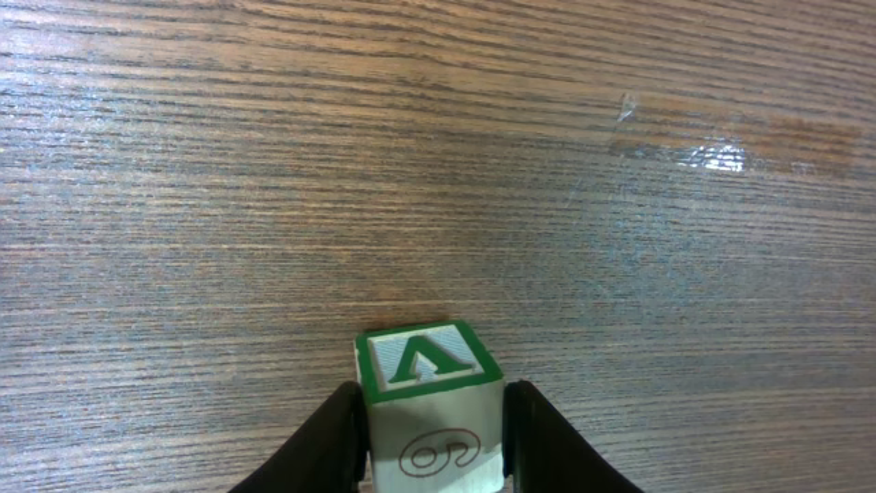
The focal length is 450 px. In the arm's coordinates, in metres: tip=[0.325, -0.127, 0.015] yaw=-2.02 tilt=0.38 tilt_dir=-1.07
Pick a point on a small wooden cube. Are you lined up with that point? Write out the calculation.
Small wooden cube: at (426, 369)
Going straight down, the gripper lands at: (435, 404)
Offset right in the image ~ -0.001 m
Offset up in the image ~ 0.006 m
Image right, in the arm's axes = (cos(yaw), sin(yaw)) = (cos(-2.02), sin(-2.02)) = (-0.434, -0.901)
Image up, in the arm's axes = (-sin(yaw), cos(yaw)) = (0.901, -0.434)
Move = offset right * image right + offset up * image up = -0.001 * (-0.434, -0.901) + 0.006 * (0.901, -0.434) = (0.006, -0.002) m
New position = tip + move = (0.325, -0.127) + (0.006, -0.002) = (0.331, -0.129) m
Length of the move = sqrt(0.006**2 + (-0.002)**2) = 0.006 m
Lined up (within 0.02 m)? 0.006 < 0.02, so yes
